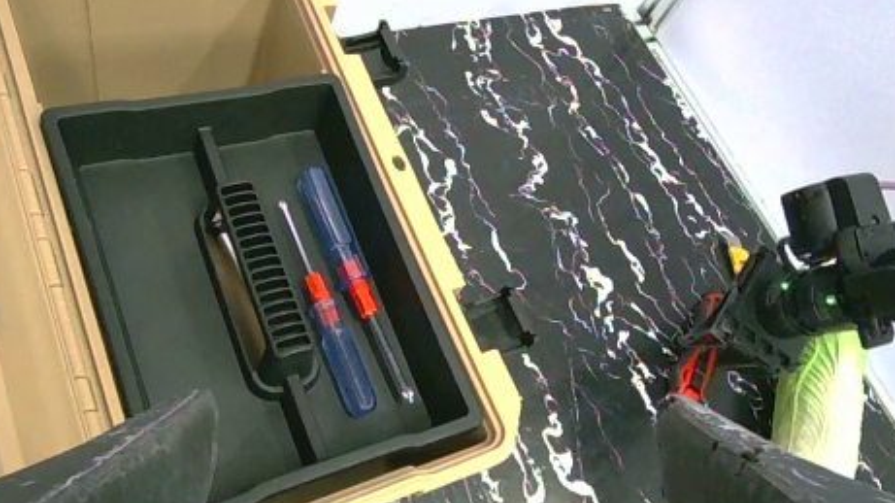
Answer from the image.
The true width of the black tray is 19.8 cm.
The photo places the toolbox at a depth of 47.2 cm.
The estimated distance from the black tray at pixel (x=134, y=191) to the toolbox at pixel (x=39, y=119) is 7.4 cm.
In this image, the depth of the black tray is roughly 52.1 cm.
